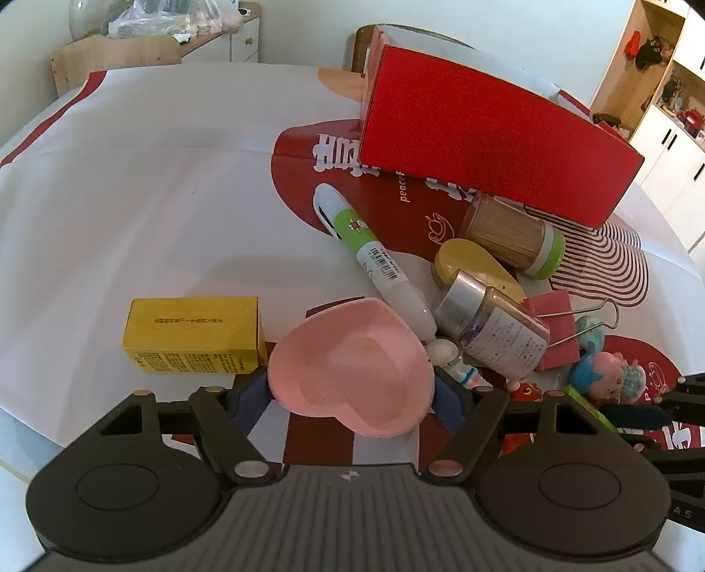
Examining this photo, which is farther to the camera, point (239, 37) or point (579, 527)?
point (239, 37)

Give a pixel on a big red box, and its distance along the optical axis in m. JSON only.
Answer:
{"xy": [484, 136], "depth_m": 0.225}

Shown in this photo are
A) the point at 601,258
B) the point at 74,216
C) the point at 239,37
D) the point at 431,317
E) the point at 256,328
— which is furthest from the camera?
the point at 239,37

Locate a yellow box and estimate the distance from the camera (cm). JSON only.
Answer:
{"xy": [194, 334], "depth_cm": 14.0}

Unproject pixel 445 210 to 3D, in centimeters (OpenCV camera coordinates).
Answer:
(8.0, -7.0, 26.2)

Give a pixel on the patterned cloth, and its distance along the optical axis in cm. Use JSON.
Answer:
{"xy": [132, 197], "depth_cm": 22.2}

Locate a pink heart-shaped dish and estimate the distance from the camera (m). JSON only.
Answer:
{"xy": [347, 364], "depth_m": 0.138}

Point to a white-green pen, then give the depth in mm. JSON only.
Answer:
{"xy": [370, 251], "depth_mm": 192}

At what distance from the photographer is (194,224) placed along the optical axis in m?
0.215

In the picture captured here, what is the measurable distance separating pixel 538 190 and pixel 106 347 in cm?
36.1

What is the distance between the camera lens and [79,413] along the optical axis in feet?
0.420

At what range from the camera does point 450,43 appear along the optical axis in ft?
1.033

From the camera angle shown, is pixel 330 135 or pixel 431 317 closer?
pixel 431 317

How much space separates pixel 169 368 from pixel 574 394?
24.0 centimetres

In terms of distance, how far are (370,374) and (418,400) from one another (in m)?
0.023

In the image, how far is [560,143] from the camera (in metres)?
0.215

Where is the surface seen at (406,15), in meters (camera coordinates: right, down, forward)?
(0.183, -0.893, 0.763)

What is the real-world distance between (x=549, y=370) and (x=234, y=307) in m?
0.201

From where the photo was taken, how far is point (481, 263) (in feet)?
0.697

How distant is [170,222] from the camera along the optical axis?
21.3cm

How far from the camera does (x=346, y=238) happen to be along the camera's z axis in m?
0.206

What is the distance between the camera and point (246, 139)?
11.07 inches
